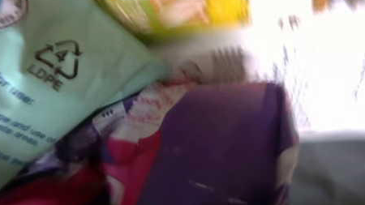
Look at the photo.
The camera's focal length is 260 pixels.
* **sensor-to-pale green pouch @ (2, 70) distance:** 72 millimeters
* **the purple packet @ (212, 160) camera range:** 64 millimeters
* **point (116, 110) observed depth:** 88 millimeters
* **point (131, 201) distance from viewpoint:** 64 millimeters
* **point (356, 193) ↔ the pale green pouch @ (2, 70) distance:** 170 millimeters
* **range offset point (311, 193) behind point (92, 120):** 55 millimeters
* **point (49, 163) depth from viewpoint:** 88 millimeters
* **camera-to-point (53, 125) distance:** 82 millimeters
